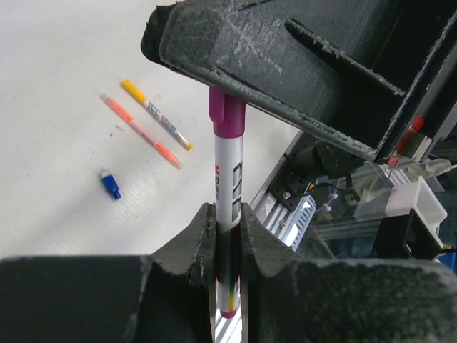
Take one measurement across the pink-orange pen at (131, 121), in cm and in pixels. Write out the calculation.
Physical span: about 15.2 cm
Endpoints: (102, 94), (180, 167)
Span in the image = sqrt((180 - 102)^2 + (167 - 94)^2) = 107 px
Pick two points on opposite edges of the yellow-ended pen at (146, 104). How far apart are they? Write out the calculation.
Physical span: about 14.0 cm
Endpoints: (122, 81), (190, 147)
Span in the image = sqrt((190 - 122)^2 + (147 - 81)^2) = 95 px
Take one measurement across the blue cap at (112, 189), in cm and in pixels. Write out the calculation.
Physical span: about 3.4 cm
Endpoints: (105, 175), (117, 199)
Span in the image = sqrt((117 - 105)^2 + (199 - 175)^2) = 27 px
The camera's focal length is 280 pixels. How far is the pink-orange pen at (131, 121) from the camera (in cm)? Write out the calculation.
Distance = focal length * physical span / span in the image = 280 * 15.2 / 107 = 39.8 cm
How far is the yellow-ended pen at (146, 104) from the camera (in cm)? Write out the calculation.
Distance = focal length * physical span / span in the image = 280 * 14.0 / 95 = 41.3 cm
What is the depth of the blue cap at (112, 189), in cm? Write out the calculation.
Distance = focal length * physical span / span in the image = 280 * 3.4 / 27 = 35.3 cm
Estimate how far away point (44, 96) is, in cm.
35.6
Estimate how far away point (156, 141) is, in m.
0.42
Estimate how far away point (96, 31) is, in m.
0.42
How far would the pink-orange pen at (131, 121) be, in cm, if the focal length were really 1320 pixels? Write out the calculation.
Distance = focal length * physical span / span in the image = 1320 * 15.2 / 107 = 187.5 cm
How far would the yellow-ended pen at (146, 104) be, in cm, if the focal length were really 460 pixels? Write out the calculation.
Distance = focal length * physical span / span in the image = 460 * 14.0 / 95 = 67.8 cm
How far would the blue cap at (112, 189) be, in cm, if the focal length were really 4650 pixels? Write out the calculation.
Distance = focal length * physical span / span in the image = 4650 * 3.4 / 27 = 585.6 cm
